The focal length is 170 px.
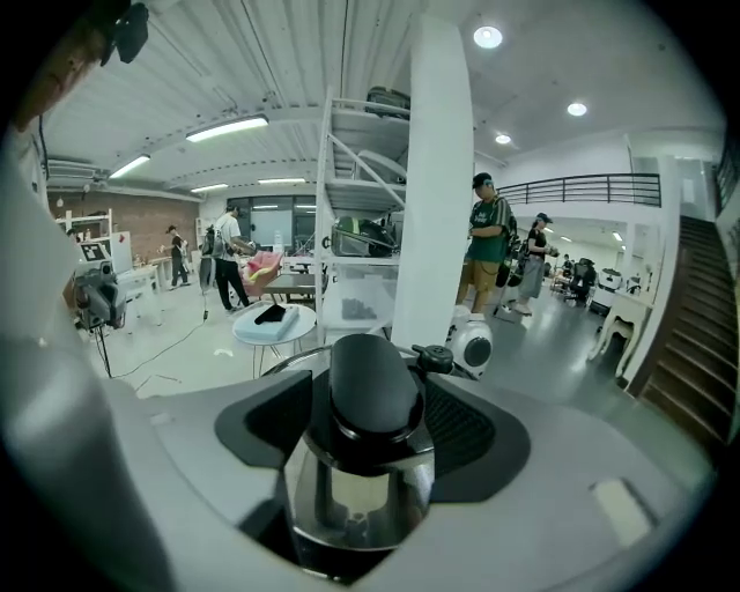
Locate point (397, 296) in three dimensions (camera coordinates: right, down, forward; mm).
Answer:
(147, 34, 974)

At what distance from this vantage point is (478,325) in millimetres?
955

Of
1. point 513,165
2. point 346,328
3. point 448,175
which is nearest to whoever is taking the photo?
point 448,175

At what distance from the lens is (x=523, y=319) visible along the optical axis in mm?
2178

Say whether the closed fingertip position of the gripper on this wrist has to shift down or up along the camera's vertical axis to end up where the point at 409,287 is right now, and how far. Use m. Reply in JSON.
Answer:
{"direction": "up", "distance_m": 0.068}

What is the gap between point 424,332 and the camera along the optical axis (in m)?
0.86

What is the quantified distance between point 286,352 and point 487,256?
222.8cm

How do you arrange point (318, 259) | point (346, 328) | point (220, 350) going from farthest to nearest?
point (220, 350), point (346, 328), point (318, 259)

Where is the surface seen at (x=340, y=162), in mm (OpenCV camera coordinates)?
(-287, -1204, 1416)

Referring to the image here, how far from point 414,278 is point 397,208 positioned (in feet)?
3.06

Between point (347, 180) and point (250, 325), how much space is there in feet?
3.01

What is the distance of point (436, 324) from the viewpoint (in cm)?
85.4

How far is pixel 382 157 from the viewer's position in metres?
0.91

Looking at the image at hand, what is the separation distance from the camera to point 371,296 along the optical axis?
114.7cm

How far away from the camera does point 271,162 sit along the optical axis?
129.57 inches

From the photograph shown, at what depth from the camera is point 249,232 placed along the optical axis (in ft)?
16.44

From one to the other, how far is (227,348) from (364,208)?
82.49 inches

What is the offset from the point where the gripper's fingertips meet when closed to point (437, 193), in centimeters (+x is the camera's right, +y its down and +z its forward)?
(29.5, -47.3, 56.8)

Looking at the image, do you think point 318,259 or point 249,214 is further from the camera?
point 249,214

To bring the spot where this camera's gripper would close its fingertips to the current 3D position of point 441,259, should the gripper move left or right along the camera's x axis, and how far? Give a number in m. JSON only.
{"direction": "right", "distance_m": 0.326}

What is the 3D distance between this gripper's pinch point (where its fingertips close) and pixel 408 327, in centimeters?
77.3

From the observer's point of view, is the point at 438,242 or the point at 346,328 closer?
the point at 438,242

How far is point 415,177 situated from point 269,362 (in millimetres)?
1852

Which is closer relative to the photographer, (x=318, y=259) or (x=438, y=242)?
(x=438, y=242)

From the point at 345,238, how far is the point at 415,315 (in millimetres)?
569

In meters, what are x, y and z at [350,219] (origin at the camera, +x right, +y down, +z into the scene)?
(-0.117, -0.416, 0.972)

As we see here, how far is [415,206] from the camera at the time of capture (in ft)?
2.42
